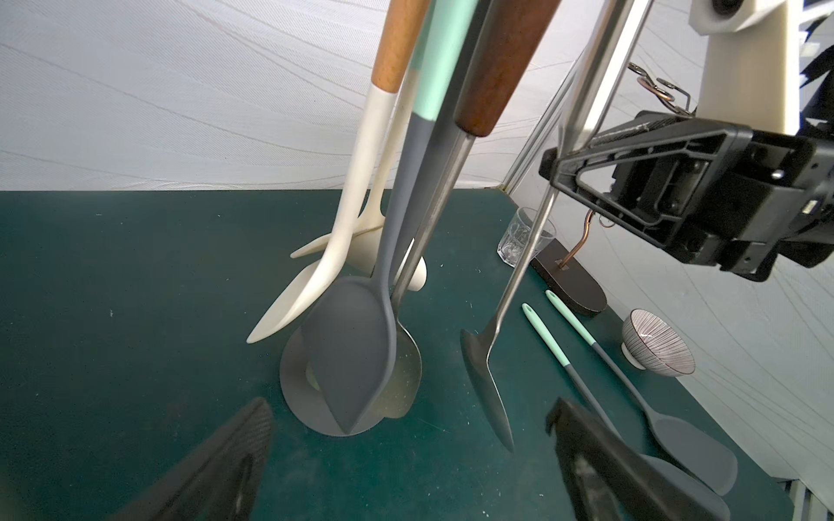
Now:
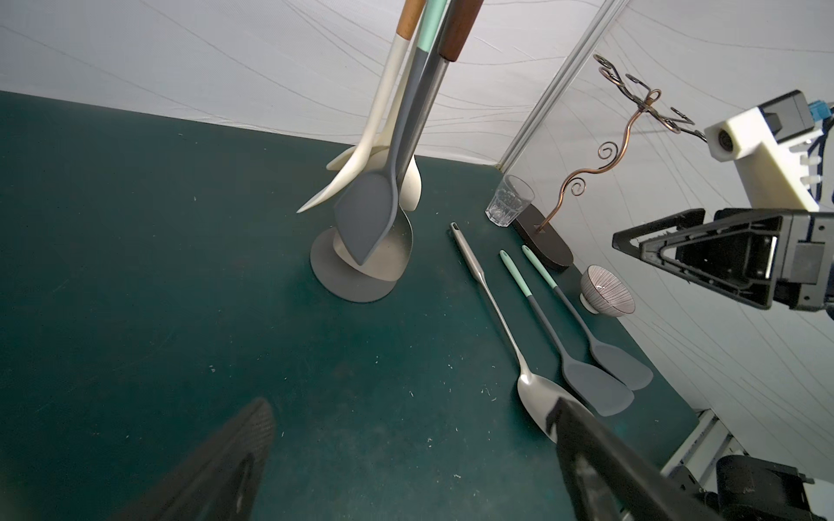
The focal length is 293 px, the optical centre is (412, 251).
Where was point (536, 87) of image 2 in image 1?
[542, 98]
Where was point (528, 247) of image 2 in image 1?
[553, 292]
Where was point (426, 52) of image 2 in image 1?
[430, 121]
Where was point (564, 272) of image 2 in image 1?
[597, 316]
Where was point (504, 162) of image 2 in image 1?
[508, 182]
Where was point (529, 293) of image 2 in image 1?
[567, 362]
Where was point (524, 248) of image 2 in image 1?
[548, 293]
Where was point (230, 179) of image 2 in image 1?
[166, 271]
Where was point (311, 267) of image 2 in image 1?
[281, 391]
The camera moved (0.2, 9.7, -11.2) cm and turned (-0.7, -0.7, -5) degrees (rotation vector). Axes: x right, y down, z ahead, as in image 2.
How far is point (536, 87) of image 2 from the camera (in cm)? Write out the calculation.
Same point in image 1: (542, 98)
Lens distortion: small, but non-square pixels can throw off triangulation
Estimated depth ≈ 75.8 cm
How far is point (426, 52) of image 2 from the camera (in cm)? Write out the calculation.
Same point in image 1: (430, 121)
Lens distortion: small, but non-square pixels can throw off triangulation
Estimated depth ≈ 23.7 cm
